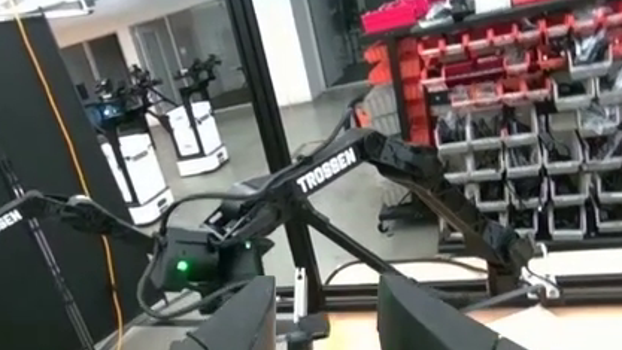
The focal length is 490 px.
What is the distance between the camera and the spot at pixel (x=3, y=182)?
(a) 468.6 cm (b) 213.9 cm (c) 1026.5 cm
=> b
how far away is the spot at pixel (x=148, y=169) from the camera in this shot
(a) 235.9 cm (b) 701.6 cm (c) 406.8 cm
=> c
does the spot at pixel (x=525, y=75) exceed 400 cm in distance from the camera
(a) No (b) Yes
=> a
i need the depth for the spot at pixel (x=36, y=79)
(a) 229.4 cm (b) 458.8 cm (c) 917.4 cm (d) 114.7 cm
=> a
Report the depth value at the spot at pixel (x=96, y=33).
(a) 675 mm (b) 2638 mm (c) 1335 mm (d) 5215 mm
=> d
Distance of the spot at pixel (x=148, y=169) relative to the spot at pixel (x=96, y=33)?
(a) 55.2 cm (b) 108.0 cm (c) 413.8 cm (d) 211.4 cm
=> d
